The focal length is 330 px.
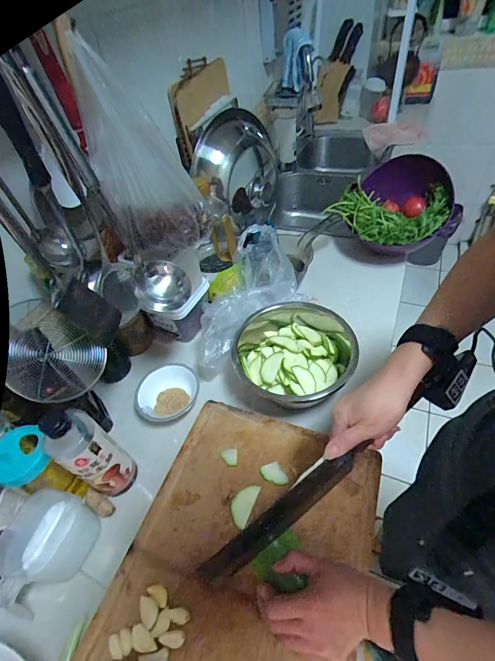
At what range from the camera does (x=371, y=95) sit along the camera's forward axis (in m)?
1.339

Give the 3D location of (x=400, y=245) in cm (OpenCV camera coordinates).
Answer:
(35.1, -19.4, 76.4)

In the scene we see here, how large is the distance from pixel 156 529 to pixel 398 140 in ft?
4.833

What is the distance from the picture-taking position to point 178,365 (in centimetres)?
65.7

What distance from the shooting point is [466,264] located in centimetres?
38.5

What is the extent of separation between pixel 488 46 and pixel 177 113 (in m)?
1.335

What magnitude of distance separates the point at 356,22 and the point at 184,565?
1715 millimetres

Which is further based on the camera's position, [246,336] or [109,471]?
[246,336]

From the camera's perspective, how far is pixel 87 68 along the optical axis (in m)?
0.409

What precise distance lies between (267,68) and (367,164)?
498 millimetres

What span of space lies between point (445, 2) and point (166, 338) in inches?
70.73

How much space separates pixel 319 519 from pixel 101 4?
1009mm

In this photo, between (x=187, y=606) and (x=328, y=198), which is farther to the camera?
(x=328, y=198)

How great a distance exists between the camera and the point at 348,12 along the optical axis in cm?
116.8

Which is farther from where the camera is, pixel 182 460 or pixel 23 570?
pixel 182 460

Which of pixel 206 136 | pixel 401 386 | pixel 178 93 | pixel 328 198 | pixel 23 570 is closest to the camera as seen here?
pixel 401 386

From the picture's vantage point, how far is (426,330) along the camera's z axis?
0.363m

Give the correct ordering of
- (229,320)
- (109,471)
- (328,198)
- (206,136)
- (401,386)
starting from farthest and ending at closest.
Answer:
1. (328,198)
2. (206,136)
3. (229,320)
4. (109,471)
5. (401,386)

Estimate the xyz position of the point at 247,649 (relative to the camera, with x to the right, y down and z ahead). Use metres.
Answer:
(0.000, 0.370, 0.386)

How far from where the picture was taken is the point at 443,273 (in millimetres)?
1874

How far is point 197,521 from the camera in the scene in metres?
0.477

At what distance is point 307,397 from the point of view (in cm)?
52.2

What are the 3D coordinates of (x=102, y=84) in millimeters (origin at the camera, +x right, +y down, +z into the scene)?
(-183, -311, 421)
